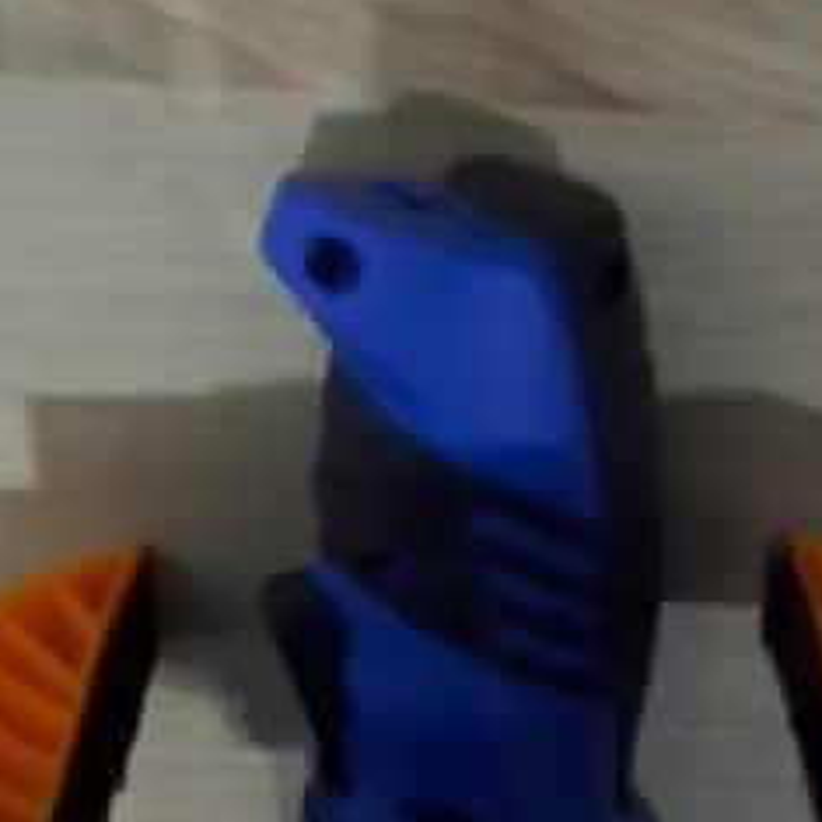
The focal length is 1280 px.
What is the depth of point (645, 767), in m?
0.228
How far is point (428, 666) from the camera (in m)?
0.168
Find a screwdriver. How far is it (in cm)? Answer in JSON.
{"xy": [452, 428], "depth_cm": 15.1}
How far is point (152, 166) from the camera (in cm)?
16.9
